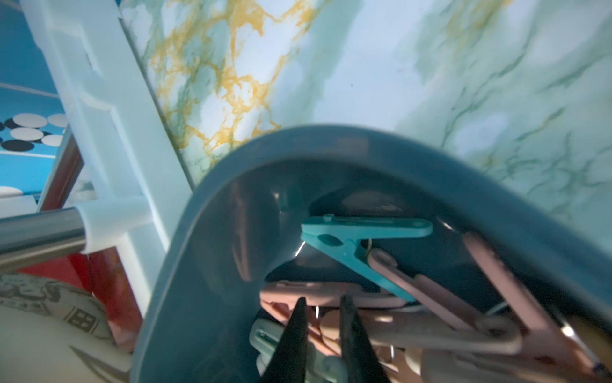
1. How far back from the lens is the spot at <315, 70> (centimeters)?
10.4 cm
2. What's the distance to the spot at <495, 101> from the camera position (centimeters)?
7.6 cm
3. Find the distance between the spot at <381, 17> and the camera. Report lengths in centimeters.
8.9 cm
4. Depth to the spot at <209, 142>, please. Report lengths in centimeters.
13.8 cm
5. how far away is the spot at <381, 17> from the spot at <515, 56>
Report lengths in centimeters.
5.1 cm
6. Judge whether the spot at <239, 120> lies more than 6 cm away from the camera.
Yes
